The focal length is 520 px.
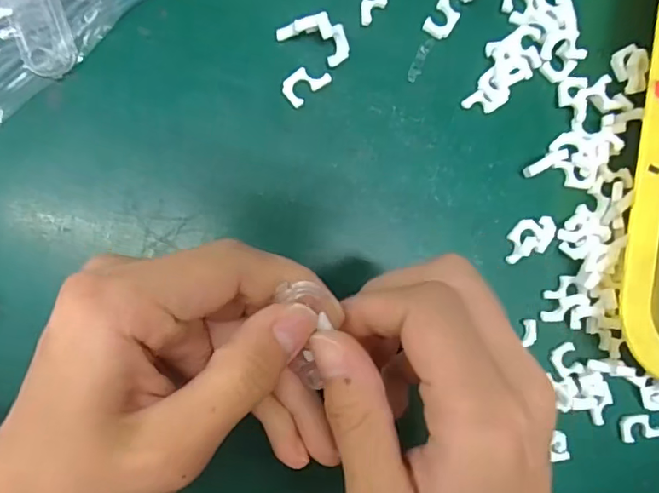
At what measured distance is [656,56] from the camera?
23.7 centimetres

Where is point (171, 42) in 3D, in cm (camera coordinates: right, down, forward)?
(-6.9, -8.8, 22.9)

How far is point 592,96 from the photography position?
25.8 centimetres

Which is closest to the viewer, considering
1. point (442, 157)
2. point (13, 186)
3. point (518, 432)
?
point (518, 432)

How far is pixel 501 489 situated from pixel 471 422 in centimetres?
1.9

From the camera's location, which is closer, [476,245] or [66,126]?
[66,126]

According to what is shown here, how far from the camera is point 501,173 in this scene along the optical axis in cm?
25.5

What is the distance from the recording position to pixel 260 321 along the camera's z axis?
143mm

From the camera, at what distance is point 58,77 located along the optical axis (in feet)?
0.72

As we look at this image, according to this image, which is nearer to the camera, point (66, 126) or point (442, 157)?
point (66, 126)

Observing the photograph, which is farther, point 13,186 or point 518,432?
point 13,186

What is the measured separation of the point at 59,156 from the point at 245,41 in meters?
0.10

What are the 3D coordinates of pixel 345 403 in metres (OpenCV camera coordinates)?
(0.005, 0.045, 0.145)

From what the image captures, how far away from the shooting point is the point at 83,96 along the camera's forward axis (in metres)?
0.22

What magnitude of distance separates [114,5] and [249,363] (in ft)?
0.57

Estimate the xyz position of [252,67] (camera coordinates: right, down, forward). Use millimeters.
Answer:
(-34, -78, 234)

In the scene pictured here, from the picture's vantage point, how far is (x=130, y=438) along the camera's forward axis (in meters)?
0.13

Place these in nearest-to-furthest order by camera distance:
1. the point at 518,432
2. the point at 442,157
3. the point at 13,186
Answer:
the point at 518,432
the point at 13,186
the point at 442,157

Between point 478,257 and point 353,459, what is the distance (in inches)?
5.27

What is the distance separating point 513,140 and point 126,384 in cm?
20.8

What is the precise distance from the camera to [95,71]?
22.4cm

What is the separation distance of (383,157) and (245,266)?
12.1cm

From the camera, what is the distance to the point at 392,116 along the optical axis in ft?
0.81
